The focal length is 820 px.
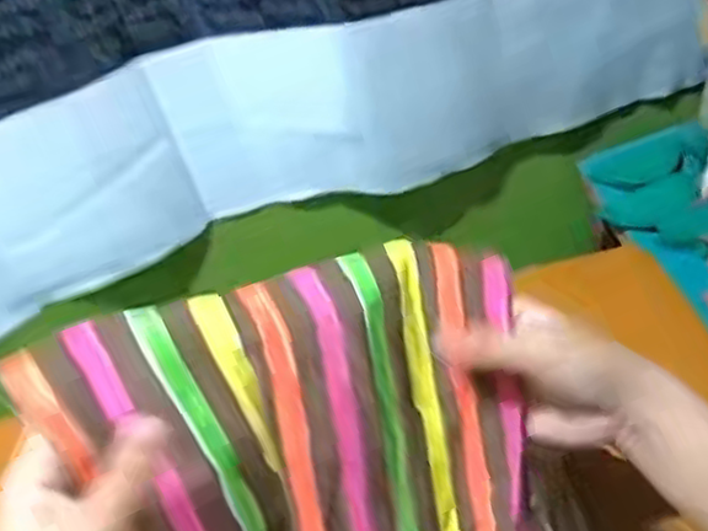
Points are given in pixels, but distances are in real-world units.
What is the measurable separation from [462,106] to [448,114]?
23 millimetres

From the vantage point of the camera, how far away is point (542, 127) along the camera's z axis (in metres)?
1.14

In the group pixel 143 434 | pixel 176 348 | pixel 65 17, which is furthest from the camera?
pixel 65 17

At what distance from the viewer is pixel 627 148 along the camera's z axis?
1.11 metres

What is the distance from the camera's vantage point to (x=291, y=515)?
40.3cm

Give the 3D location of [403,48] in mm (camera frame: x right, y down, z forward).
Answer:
(66, -254, 1028)

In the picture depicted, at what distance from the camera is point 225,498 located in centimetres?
38.4

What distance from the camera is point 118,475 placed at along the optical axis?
1.060 feet

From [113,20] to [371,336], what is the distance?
57.9cm

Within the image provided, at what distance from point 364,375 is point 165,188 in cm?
69.6

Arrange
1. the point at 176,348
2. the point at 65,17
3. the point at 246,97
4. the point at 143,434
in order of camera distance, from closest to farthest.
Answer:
the point at 143,434 < the point at 176,348 < the point at 65,17 < the point at 246,97

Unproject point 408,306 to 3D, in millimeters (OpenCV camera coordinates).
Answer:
(28, 21, 408)

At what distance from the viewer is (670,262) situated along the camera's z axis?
0.96m

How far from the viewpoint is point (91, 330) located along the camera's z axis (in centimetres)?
36.0

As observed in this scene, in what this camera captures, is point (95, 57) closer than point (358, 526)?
No

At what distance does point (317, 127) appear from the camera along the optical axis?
1.05m

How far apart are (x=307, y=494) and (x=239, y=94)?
2.243 feet

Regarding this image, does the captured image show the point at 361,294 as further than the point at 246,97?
No

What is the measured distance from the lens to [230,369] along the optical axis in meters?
0.37

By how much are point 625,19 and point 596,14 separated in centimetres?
3.8

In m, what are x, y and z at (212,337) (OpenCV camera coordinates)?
(-0.057, 0.032, 0.364)

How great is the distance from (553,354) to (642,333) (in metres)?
0.43

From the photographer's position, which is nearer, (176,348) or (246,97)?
(176,348)
